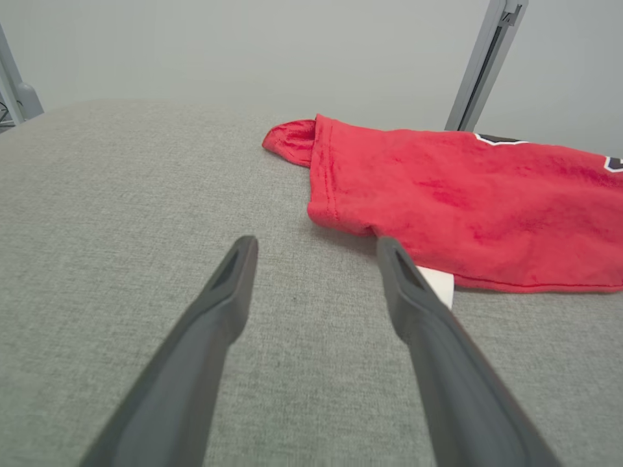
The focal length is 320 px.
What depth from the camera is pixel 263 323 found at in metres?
0.162

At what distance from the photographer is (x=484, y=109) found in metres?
0.657

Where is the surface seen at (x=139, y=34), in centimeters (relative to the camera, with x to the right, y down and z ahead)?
(-35.0, -40.5, 63.6)

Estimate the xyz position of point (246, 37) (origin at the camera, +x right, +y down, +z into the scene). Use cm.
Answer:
(-12.8, -38.8, 61.6)

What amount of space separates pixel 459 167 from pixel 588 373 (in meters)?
0.157

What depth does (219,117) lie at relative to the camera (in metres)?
0.369

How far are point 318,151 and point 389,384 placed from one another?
0.190 meters

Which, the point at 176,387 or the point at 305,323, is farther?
the point at 305,323

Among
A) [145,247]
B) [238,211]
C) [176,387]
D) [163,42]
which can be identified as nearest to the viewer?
[176,387]

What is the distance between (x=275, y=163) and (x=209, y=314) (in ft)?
0.721

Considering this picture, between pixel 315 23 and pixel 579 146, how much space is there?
636mm

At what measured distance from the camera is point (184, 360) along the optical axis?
0.216 ft

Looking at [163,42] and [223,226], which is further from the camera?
[163,42]

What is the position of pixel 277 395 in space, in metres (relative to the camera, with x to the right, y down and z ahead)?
(-0.015, 0.070, 0.139)

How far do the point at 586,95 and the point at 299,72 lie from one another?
0.597 meters

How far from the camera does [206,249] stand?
19.6 cm

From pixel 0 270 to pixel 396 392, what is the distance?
0.219m

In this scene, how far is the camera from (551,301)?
0.182 metres

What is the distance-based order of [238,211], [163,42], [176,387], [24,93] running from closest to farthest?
[176,387] < [238,211] < [163,42] < [24,93]

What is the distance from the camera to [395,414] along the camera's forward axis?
136 mm

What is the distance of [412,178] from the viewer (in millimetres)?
231

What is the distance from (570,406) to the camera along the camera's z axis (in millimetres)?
141

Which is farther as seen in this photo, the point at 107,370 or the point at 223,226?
the point at 223,226
